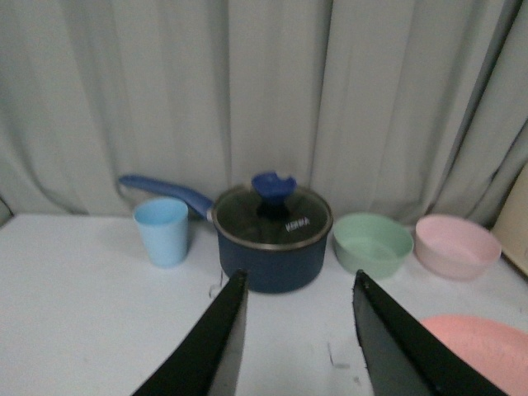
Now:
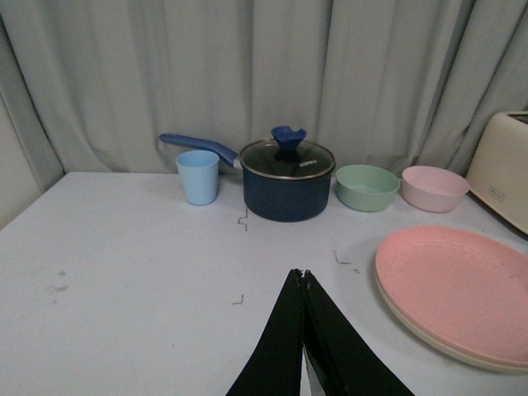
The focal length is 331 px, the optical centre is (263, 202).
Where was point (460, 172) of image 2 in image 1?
[487, 220]
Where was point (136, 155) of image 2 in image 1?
[94, 198]
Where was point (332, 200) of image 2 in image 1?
[328, 260]
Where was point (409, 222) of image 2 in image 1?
[425, 295]
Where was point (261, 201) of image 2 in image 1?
[237, 270]
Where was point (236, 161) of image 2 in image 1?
[209, 213]
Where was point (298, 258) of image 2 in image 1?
[280, 358]
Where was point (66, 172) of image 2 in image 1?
[14, 213]
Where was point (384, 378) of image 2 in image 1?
on the gripper
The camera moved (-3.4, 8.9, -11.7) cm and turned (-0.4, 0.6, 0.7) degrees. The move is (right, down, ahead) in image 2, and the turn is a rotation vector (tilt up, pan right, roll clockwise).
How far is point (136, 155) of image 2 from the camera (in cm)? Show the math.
In image 1: (94, 198)
Lens distortion: small
With the camera's turn undone = (94, 198) rotated by (0.4, -0.6, -0.7) degrees = (90, 198)
Disparity in x = 90 − 136 = -46 px
Pixels from centre = 90 − 263 = -173 px
Depth = (focal length × move right − pixels from centre × move ahead) / disparity = (331 × (-3.4) − (-173) × (-11.7)) / (-46) = (-1125.4 − 2024.1) / (-46) = -3149.5 / (-46) = 68.5 cm
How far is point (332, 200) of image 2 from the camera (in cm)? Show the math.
In image 1: (328, 260)
Lens distortion: small
With the camera's turn undone = (328, 260) rotated by (0.4, -0.6, -0.7) degrees = (325, 257)
Disparity in y = 257 − 200 = 57 px
Pixels from centre = 257 − 202 = 55 px
Depth = (focal length × move down − pixels from centre × move ahead) / disparity = (331 × 8.9 − 55 × (-11.7)) / 57 = (2945.9 − (-643.5)) / 57 = 3589.4 / 57 = 63.0 cm
